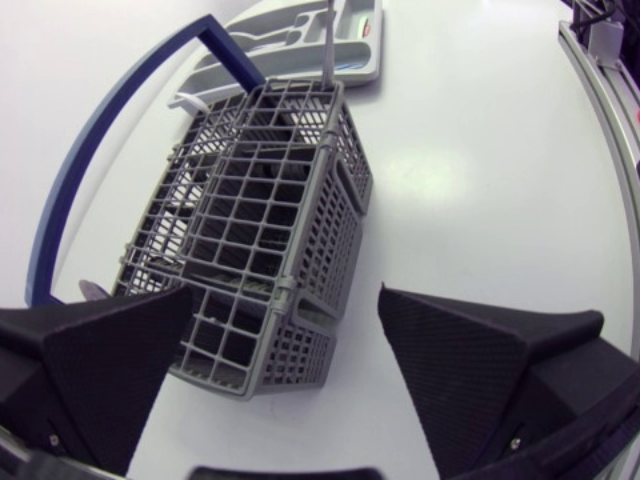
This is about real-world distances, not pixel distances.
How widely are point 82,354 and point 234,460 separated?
0.849 ft

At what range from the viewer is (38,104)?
0.36 meters

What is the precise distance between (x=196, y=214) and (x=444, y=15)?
51.8 cm

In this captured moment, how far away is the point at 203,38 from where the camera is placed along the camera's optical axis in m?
0.16

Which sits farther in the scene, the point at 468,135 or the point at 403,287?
the point at 468,135

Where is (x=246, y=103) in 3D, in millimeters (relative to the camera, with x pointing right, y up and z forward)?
(-55, 105, 210)

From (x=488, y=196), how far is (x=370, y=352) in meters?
0.17

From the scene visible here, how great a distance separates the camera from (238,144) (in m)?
0.20

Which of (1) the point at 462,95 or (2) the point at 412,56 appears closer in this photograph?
(1) the point at 462,95

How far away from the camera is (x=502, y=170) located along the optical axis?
0.830 ft

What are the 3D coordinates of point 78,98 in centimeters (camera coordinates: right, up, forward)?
(-52.0, 30.4, 44.5)

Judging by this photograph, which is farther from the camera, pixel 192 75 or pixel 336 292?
pixel 192 75

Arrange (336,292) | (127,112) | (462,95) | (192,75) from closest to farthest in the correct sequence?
(336,292) → (462,95) → (192,75) → (127,112)

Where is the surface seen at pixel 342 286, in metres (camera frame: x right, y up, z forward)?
(0.018, -0.036, 0.237)

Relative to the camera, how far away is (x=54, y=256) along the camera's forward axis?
0.09m

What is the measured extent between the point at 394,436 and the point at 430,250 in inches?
6.20

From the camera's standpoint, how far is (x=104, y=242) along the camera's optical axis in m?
0.43

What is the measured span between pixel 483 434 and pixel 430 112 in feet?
1.10

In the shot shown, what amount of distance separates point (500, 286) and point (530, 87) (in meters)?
0.26

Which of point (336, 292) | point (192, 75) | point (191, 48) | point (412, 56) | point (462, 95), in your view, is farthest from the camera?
point (191, 48)

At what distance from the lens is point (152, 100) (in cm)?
63.8

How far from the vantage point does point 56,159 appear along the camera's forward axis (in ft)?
1.42

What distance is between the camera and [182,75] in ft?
2.06
